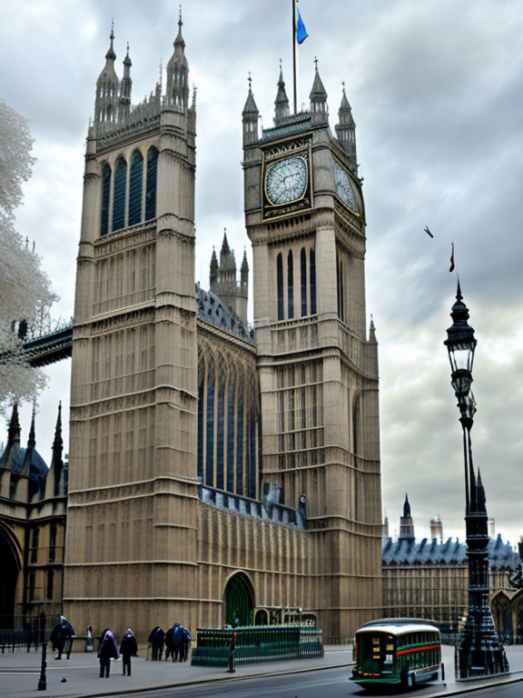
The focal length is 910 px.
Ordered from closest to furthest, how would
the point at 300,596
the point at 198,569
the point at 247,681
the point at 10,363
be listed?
the point at 10,363
the point at 247,681
the point at 198,569
the point at 300,596

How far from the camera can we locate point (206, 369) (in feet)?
204

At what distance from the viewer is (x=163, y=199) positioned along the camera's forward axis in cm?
5644

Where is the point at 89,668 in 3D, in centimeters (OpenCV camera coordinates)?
(-649, 1203, 3425)

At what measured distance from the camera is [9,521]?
192ft

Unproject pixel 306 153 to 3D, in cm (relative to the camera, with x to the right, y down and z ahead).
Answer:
(348, -1513, 7025)

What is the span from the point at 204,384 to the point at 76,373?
903cm

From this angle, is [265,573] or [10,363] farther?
[265,573]

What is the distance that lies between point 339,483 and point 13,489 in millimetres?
22133

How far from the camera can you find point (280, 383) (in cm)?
6788

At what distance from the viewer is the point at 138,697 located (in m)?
23.3

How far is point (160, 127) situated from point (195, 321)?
1307cm

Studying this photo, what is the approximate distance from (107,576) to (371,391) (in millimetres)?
28640

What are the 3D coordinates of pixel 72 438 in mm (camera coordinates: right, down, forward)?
(-11665, 5511, 55969)

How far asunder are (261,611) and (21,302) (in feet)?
132

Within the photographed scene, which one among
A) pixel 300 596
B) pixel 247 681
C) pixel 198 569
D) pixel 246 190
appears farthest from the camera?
pixel 246 190

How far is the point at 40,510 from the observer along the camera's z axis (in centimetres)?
5941

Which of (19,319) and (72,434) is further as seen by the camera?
(72,434)

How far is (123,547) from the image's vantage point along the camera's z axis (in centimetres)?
5153

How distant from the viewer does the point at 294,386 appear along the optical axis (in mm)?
67188

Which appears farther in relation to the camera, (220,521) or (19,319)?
(220,521)

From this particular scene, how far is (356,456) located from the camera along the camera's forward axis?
227ft

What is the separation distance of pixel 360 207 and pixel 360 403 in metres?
16.7
